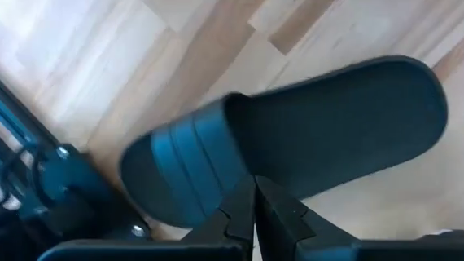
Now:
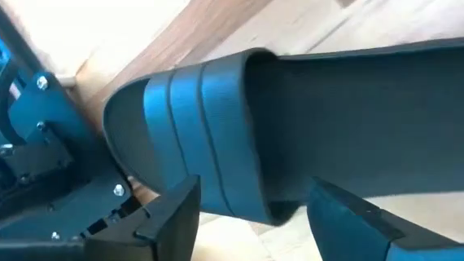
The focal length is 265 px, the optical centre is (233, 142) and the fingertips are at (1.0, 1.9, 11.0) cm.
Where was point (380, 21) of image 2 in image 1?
[312, 58]
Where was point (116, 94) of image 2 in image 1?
[126, 151]
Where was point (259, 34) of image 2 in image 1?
[230, 84]
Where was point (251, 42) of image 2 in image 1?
[226, 90]
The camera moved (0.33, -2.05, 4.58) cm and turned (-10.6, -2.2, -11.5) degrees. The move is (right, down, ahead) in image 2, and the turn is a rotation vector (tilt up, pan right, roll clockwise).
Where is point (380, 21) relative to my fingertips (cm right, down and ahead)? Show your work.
In image 1: (312, 58)
Lens distortion: small
With the camera's turn undone = (312, 58) rotated by (10.6, 2.2, 11.5) degrees = (351, 20)
Disparity in x = 351 - 380 = -29 px
Pixels from centre = 351 - 233 = 118 px
Depth = (focal length * move right - pixels from centre * move ahead) / disparity = (265 * 0.33 - 118 * 4.58) / (-29) = (87.45 - 540.44) / (-29) = -452.99 / (-29) = 15.6 cm
Right of the camera ~ 8.8 cm
Down from the camera ~ -7.2 cm
From the fingertips = (right, down, depth) - fingertips = (8.8, -7.2, 15.6) - (1.0, 1.9, 11.0) = (7.8, -9.1, 4.6) cm
Would the fingertips close on that exact spot? no
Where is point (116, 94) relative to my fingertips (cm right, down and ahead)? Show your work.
In image 1: (126, 151)
Lens distortion: small
With the camera's turn undone = (126, 151) rotated by (10.6, 2.2, 11.5) degrees = (141, 81)
Disparity in x = 141 - 116 = 25 px
Pixels from centre = 141 - 233 = -92 px
Depth = (focal length * move right - pixels from centre * move ahead) / disparity = (265 * 0.33 - (-92) * 4.58) / 25 = (87.45 - (-421.36)) / 25 = 508.81 / 25 = 20.4 cm
Right of the camera ~ -9.1 cm
Down from the camera ~ -3.8 cm
From the fingertips = (right, down, depth) - fingertips = (-9.1, -3.8, 20.4) - (1.0, 1.9, 11.0) = (-10.1, -5.7, 9.4) cm
Would the fingertips close on that exact spot? no
